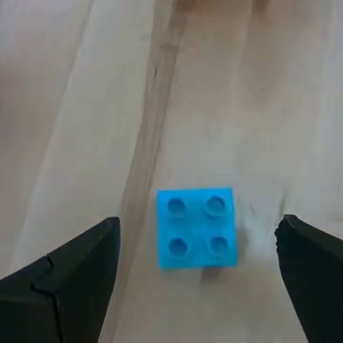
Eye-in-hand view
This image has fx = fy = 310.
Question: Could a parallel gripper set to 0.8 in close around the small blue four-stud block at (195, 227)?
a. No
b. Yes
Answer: a

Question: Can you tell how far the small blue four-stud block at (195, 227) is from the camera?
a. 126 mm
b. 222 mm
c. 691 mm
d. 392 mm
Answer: a

